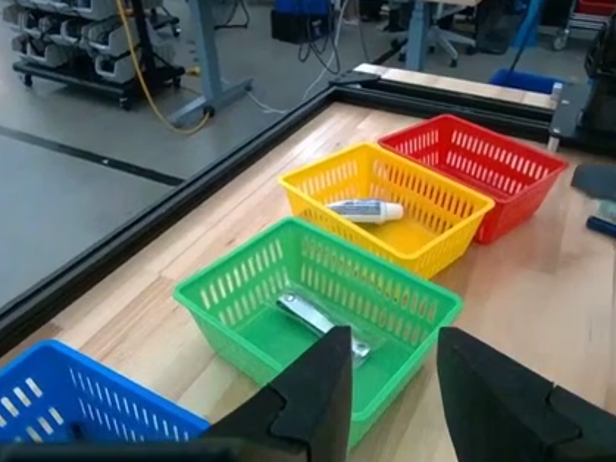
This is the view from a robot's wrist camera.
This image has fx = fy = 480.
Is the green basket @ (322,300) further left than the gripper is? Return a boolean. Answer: true
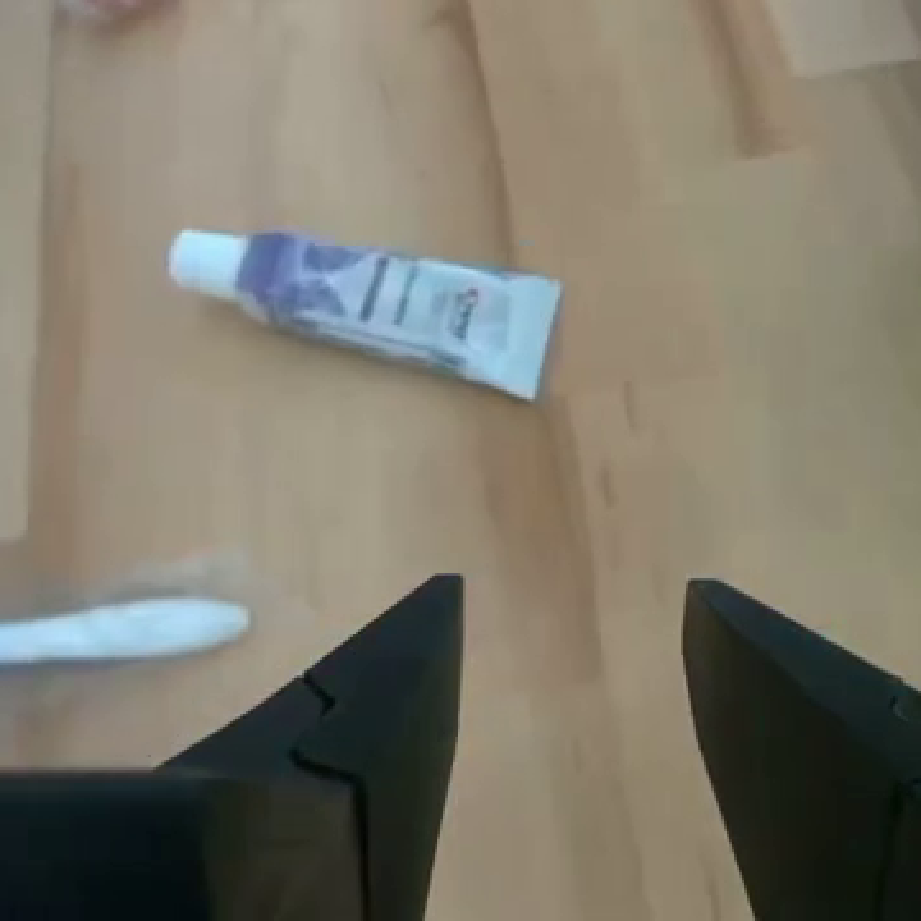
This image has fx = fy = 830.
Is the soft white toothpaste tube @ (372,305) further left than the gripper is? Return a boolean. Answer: true
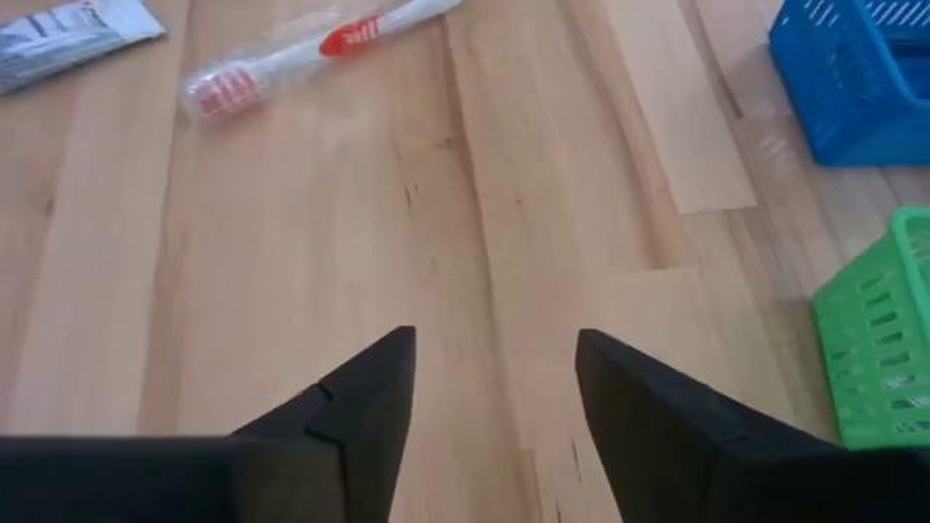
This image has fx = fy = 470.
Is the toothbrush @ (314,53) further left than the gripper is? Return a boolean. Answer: true
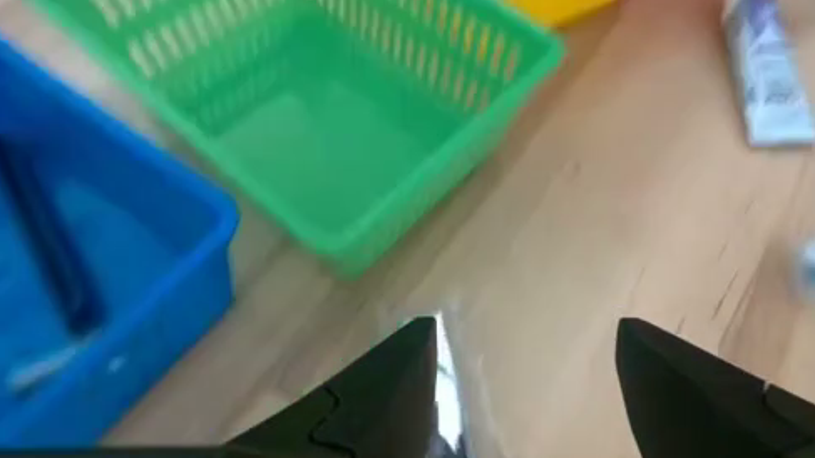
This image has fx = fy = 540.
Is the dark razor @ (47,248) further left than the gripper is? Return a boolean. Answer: true
